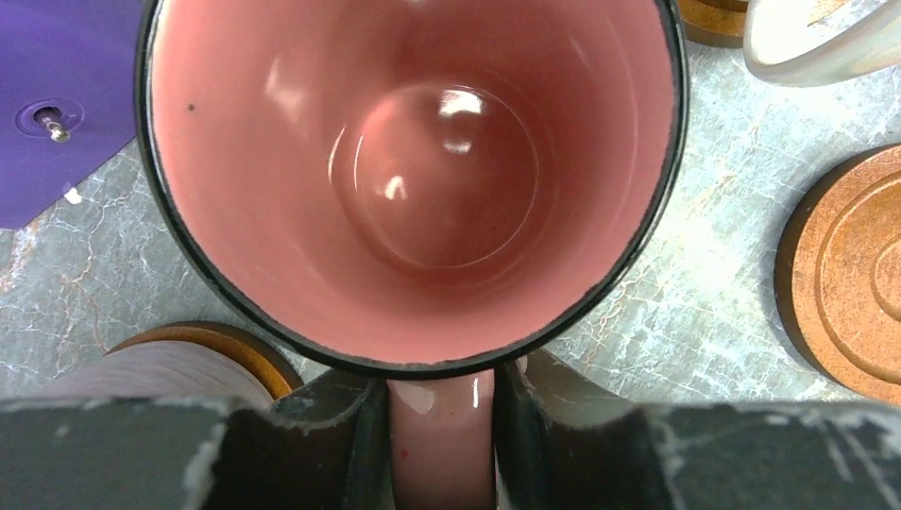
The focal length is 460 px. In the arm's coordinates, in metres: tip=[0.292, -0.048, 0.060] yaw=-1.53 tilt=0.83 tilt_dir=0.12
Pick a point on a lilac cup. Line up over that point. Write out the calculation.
Lilac cup: at (149, 374)
Spot straight below the gripper: (451, 313)
Gap right in the picture: about -0.108 m
Gap up in the picture: about -0.024 m
Picture right, in the arm's axes = (cos(yaw), sin(yaw)) = (cos(-1.53), sin(-1.53)) = (0.041, -0.999)
Picture up, in the arm's axes = (-sin(yaw), cos(yaw)) = (0.999, 0.041)
Move = gap right * picture right + gap up * picture up = -0.108 * (0.041, -0.999) + (-0.024) * (0.999, 0.041) = (-0.028, 0.107) m
Target = tip + move = (0.292, -0.048) + (-0.028, 0.107) = (0.264, 0.059) m
Distance to move = sqrt((-0.028)^2 + 0.107^2) = 0.111 m
Lined up before the move (within 0.02 m)? 0.111 >= 0.02, so no
